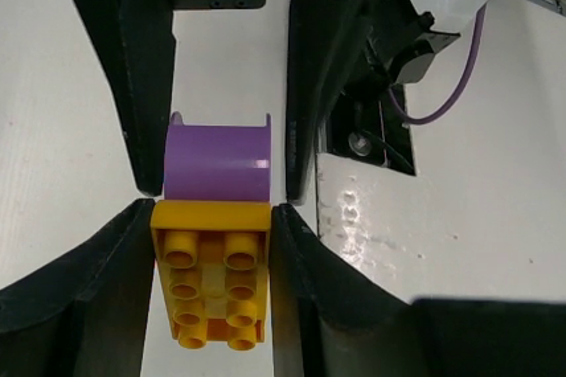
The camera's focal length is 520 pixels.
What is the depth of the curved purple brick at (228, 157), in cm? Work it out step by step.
Physical span ≈ 3.0 cm
Opposite edges: (166, 156), (270, 159)
Span in the image = √((270 - 166)² + (159 - 156)²) = 104 px
Depth = focal length · physical span / span in the image = 520 · 3.0 / 104 = 15.0 cm
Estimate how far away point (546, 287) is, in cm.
58.8
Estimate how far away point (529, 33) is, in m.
0.821
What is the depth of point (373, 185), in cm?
54.9
